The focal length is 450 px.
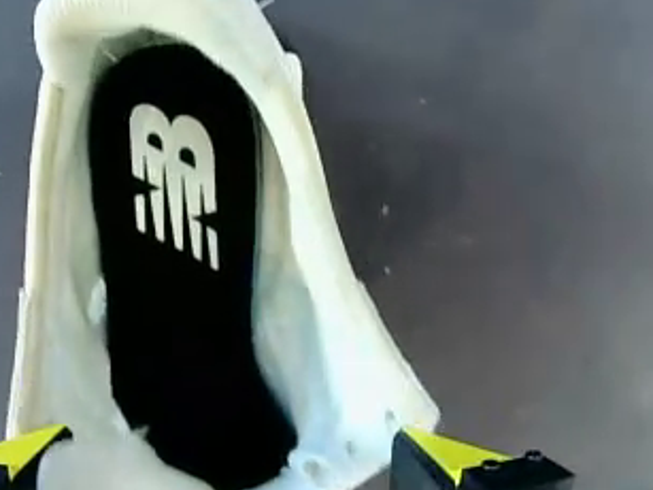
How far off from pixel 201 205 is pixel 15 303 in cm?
11.8

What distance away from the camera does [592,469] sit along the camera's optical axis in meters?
0.29

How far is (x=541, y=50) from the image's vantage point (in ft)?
0.68

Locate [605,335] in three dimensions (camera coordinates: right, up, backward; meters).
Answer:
(0.190, -0.056, -0.256)

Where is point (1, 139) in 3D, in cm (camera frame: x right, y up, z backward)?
(-14.7, 5.2, -16.4)

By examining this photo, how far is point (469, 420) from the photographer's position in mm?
245

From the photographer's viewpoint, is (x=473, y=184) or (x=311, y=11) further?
(x=473, y=184)

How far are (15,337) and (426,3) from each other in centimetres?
26.3

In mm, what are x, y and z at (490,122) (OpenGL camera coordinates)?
(84, 60, -209)

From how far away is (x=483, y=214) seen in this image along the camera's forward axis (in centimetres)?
21.8

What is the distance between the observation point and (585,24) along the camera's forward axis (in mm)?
211

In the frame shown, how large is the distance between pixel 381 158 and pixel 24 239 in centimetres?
17.3

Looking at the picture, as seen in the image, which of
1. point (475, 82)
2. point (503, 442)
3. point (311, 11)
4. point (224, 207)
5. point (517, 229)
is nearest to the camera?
point (224, 207)

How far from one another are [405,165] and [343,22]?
71 millimetres

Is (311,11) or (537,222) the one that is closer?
(311,11)

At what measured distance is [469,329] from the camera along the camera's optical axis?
9.06 inches

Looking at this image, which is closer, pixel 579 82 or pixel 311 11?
pixel 311 11

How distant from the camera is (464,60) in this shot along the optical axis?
201 mm

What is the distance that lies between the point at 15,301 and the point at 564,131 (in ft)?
0.99

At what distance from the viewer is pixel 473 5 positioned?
0.20 metres

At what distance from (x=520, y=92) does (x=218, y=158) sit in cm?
15.9

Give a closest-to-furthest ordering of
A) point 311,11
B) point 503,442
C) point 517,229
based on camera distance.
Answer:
point 311,11
point 517,229
point 503,442

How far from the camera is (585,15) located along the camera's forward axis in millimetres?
210
